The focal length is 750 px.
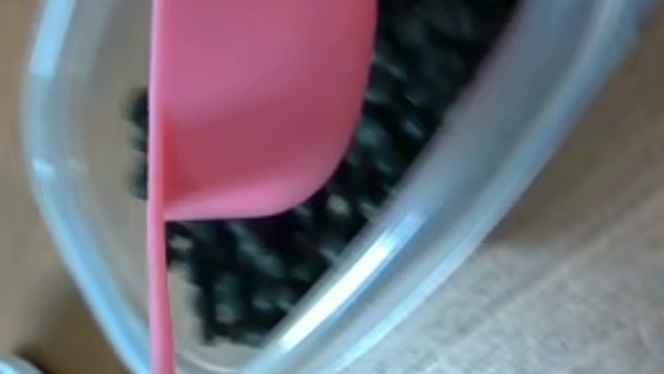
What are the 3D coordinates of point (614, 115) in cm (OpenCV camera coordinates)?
(6.0, -1.6, 17.8)

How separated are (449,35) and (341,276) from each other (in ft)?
0.16

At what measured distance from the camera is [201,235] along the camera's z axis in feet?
0.64

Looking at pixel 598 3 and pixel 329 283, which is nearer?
pixel 598 3

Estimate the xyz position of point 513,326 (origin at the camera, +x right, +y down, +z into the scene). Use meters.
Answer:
(0.044, 0.035, 0.201)

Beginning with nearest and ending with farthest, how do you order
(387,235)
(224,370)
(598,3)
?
(598,3)
(387,235)
(224,370)

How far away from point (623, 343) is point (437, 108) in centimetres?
7.4

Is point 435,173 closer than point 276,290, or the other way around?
point 435,173

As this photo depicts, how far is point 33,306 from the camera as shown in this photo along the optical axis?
38.5cm

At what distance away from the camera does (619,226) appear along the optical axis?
18.1 centimetres

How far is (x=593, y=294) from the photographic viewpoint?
0.613 feet

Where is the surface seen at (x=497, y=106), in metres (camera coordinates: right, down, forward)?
(0.023, -0.012, 0.115)

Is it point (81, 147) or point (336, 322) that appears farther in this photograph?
point (81, 147)

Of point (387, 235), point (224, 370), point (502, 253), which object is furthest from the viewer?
point (502, 253)

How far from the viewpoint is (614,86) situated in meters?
0.18

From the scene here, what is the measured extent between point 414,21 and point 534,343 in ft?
0.30

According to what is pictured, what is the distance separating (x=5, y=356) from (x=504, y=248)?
0.30 metres

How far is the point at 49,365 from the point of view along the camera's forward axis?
1.247 ft

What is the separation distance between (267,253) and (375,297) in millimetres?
51

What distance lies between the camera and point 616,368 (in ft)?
0.61

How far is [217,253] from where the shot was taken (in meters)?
0.19

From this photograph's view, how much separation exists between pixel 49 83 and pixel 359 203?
9.5 centimetres

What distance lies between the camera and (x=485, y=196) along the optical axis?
124mm
